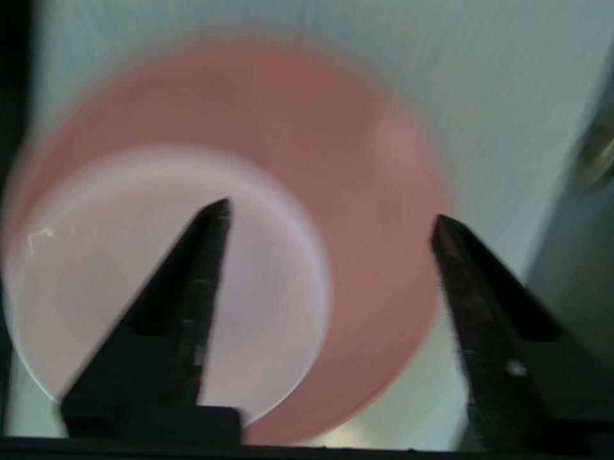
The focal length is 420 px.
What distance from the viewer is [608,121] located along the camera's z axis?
51.5 centimetres

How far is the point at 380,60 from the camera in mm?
216

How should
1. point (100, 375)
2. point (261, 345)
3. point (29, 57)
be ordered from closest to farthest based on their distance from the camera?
point (100, 375)
point (29, 57)
point (261, 345)

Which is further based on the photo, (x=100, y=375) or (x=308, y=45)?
(x=308, y=45)

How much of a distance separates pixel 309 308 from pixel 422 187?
0.092 meters

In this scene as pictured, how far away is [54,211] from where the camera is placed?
0.185m

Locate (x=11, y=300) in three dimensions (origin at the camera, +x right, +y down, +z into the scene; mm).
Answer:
(-134, 32, 180)

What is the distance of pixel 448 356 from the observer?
274 mm

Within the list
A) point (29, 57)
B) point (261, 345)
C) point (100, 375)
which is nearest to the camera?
point (100, 375)

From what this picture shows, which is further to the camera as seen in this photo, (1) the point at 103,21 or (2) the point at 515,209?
(2) the point at 515,209

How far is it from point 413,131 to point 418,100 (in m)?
0.023

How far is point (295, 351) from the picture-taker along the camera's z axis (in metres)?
0.238

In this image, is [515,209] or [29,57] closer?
[29,57]

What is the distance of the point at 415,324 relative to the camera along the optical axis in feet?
0.796

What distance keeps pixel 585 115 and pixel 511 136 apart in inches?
2.06

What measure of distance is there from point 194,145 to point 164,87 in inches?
1.18

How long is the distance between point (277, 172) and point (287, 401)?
13.2cm

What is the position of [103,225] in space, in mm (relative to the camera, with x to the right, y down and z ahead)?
(-100, -2, 198)

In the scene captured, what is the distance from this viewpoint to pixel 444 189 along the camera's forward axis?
0.244 meters

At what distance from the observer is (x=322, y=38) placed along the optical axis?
205 mm

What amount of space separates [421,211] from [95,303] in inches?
6.96

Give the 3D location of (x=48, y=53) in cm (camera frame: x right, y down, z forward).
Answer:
(-11.4, -7.8, 17.8)

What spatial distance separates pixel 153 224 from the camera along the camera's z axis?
20.6 centimetres
